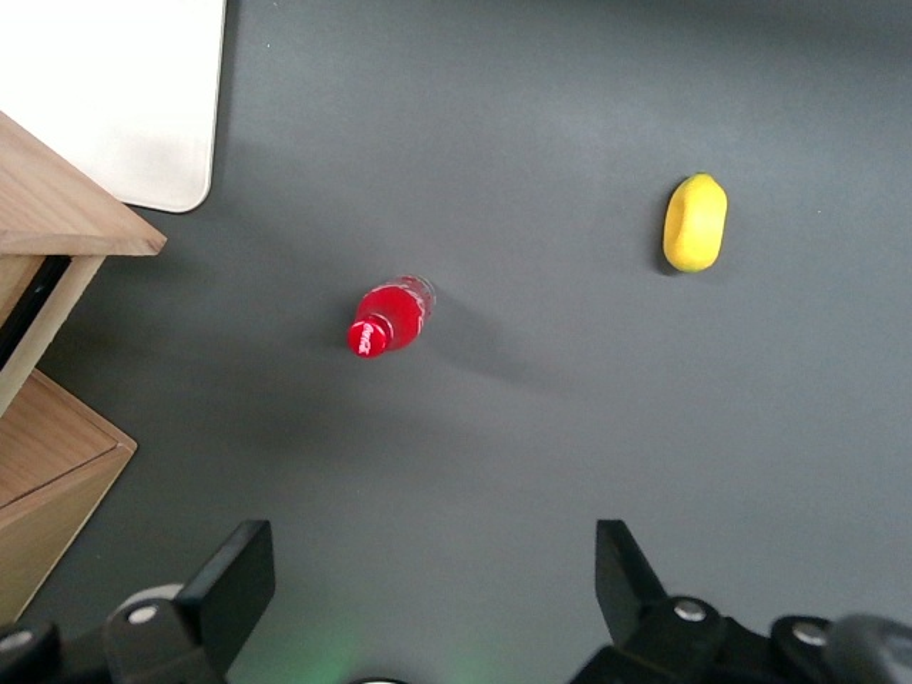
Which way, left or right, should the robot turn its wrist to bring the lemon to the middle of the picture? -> Right
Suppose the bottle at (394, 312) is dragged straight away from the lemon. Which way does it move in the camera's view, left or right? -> Left
